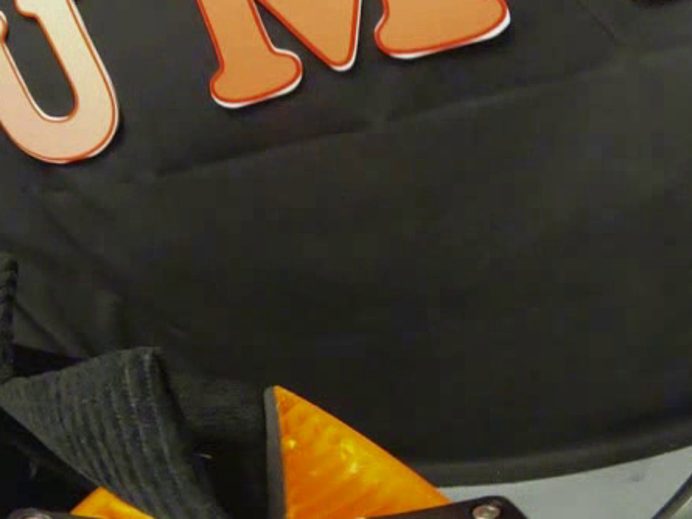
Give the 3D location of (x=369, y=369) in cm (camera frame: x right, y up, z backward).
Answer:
(4.9, -23.1, -90.2)

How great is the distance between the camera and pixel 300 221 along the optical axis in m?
0.712

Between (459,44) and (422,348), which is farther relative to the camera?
(422,348)

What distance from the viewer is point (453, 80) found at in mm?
559

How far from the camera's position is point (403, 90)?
1.886ft

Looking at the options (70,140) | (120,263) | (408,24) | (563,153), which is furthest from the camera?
(120,263)

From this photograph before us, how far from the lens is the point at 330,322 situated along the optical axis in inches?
32.90

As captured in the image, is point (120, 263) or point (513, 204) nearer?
point (513, 204)

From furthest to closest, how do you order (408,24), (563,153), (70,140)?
(70,140) → (563,153) → (408,24)

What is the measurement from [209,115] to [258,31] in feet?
0.502

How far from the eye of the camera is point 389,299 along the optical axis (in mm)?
781

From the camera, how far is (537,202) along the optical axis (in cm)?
64.6

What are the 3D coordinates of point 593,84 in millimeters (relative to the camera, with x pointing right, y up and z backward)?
(325, 224, -537)

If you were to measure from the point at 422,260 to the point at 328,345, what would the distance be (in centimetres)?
26.7

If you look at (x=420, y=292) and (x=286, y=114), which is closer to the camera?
(x=286, y=114)

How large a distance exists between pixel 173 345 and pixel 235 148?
0.525 meters

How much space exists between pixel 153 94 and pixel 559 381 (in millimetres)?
899

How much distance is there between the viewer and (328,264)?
75.4 cm

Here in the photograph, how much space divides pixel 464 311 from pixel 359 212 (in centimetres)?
25.8

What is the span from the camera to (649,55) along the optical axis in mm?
500

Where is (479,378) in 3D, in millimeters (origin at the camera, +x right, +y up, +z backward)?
(252, -257, -881)

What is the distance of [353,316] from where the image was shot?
816 mm

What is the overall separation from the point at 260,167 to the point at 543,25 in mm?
433
